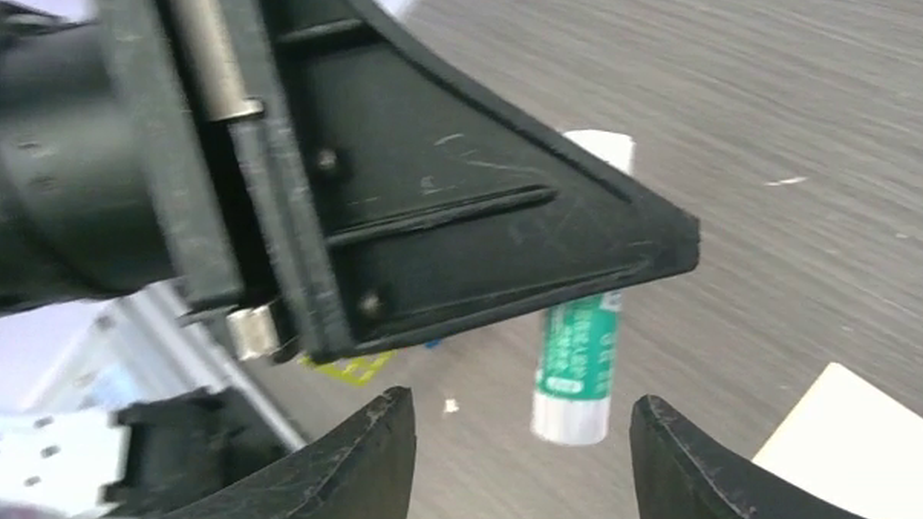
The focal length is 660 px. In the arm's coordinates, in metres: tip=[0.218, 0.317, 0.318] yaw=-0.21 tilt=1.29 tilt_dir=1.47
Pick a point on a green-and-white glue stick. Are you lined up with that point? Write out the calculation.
Green-and-white glue stick: pixel (576, 366)
Spot straight below the gripper: (539, 421)
Offset right in the picture ≈ 0.012 m
Offset up in the picture ≈ 0.012 m
Picture right, in the arm's axes = (cos(yaw), sin(yaw)) = (cos(-0.21), sin(-0.21)) = (0.978, -0.208)
Picture up, in the arm's axes = (-sin(yaw), cos(yaw)) = (0.208, 0.978)
Move = offset right × picture right + offset up × picture up = 0.012 × (0.978, -0.208) + 0.012 × (0.208, 0.978) = (0.014, 0.009) m
New position = tip + move = (0.218, 0.317) + (0.014, 0.009) = (0.232, 0.326) m
Distance to move = √(0.014² + 0.009²) = 0.017 m
Lined up (within 0.02 m)? 0.017 < 0.02, so yes
